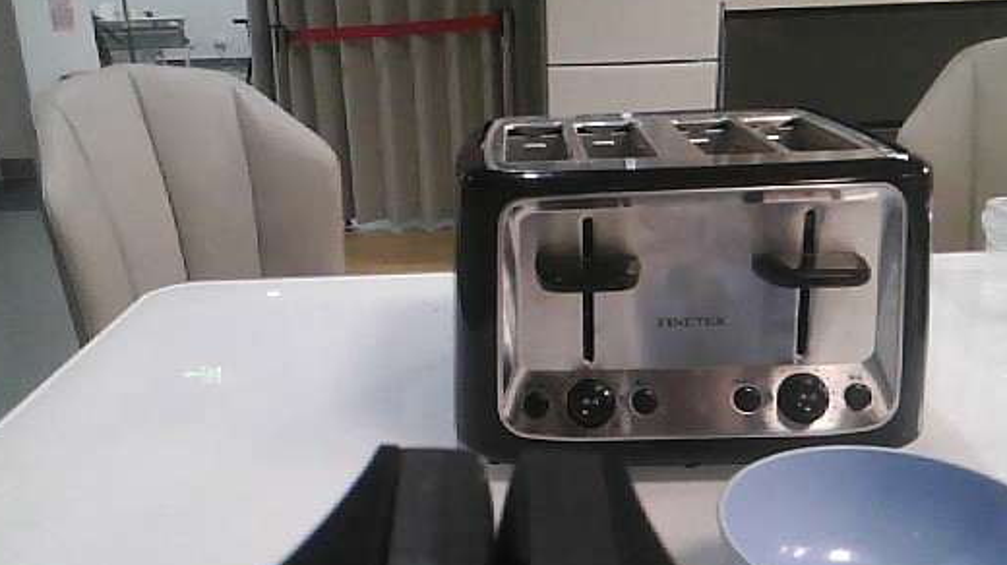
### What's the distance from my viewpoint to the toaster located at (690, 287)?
approx. 510 millimeters

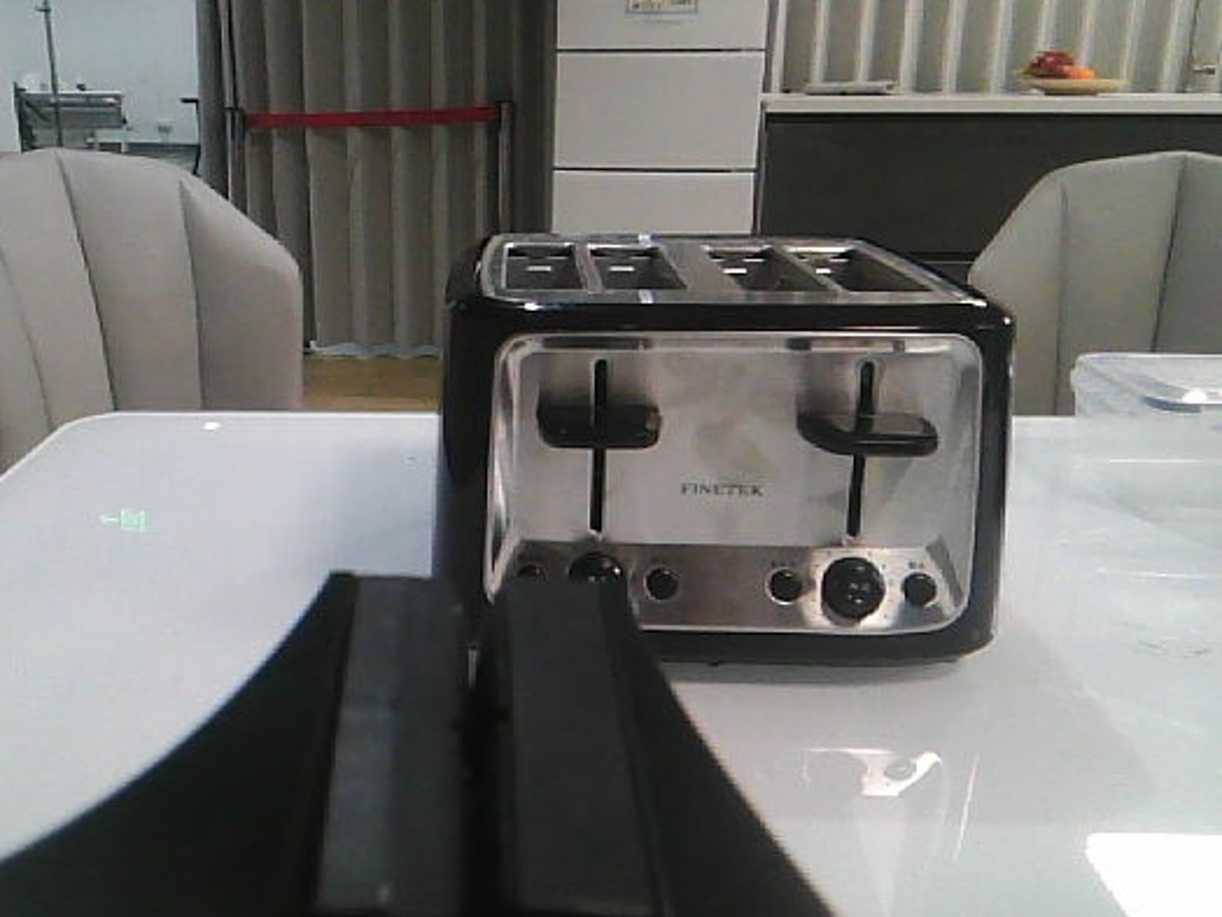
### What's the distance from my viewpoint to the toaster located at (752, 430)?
approx. 510 millimeters

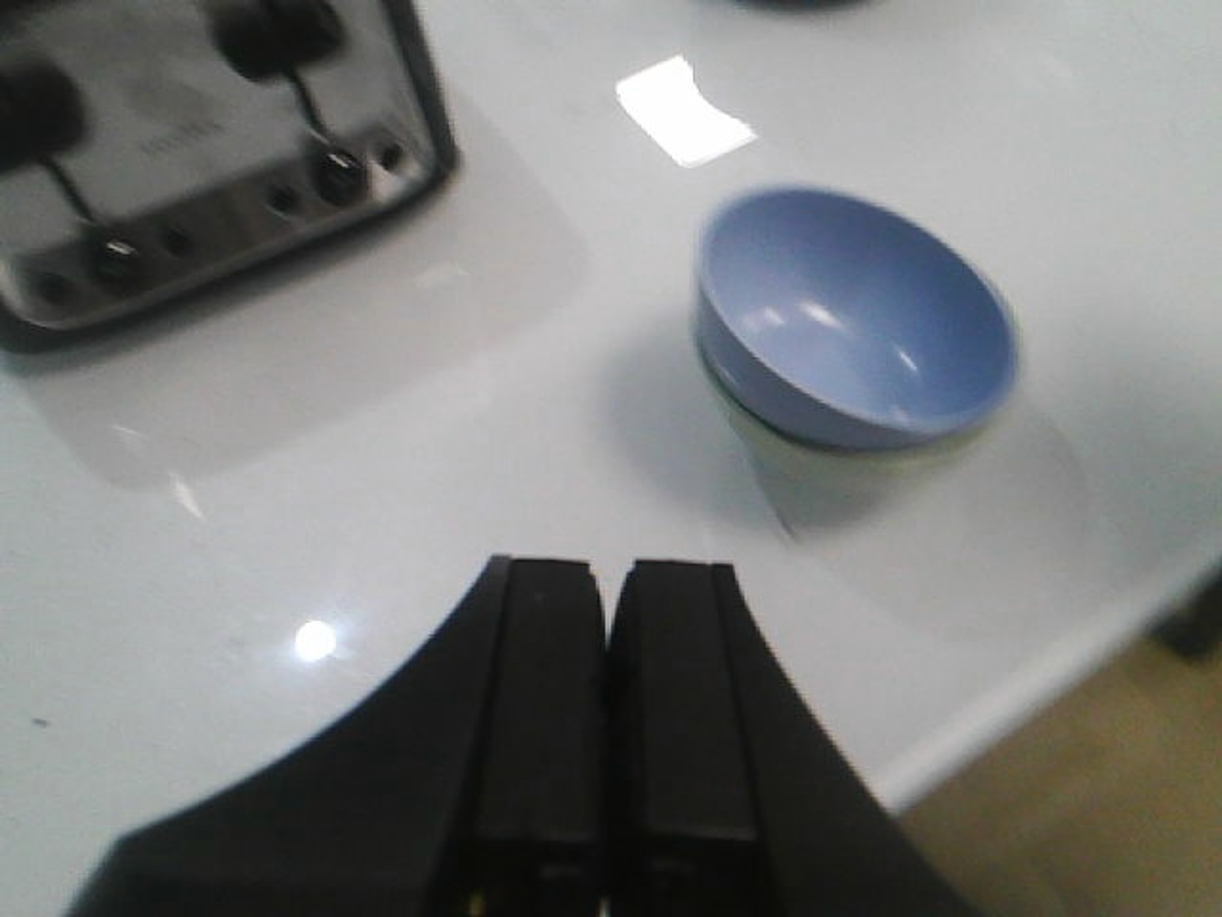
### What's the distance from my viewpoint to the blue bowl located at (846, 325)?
approx. 439 millimeters

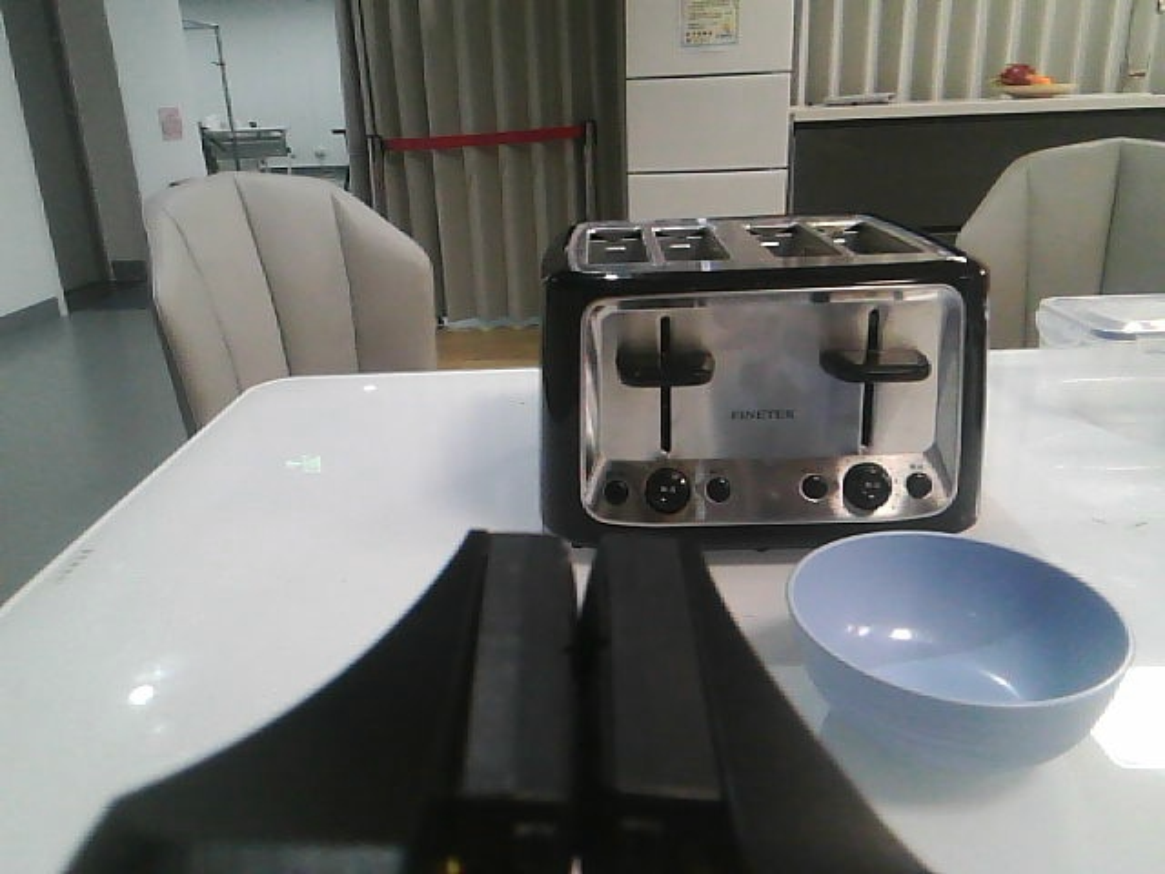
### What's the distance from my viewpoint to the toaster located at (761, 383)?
approx. 510 millimeters

